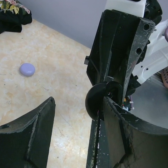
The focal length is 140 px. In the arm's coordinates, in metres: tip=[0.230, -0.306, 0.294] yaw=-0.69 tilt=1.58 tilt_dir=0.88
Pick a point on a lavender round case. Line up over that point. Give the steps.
Lavender round case: pixel (27, 69)
Going straight down, the gripper lands at: (38, 158)
Gap right in the picture ≈ -0.090 m
Gap up in the picture ≈ 0.252 m
Picture right, in the arm's axes = (cos(yaw), sin(yaw)) = (cos(-0.69), sin(-0.69)) = (0.771, -0.637)
Picture up, in the arm's axes = (-sin(yaw), cos(yaw)) = (0.637, 0.771)
Move = gap right × picture right + gap up × picture up = -0.090 × (0.771, -0.637) + 0.252 × (0.637, 0.771) = (0.091, 0.252) m
Target = tip + move = (0.230, -0.306) + (0.091, 0.252) = (0.321, -0.054) m
Distance to move = √(0.091² + 0.252²) = 0.268 m
Lined up to begin with (within 0.02 m)? 0.268 ≥ 0.02, so no
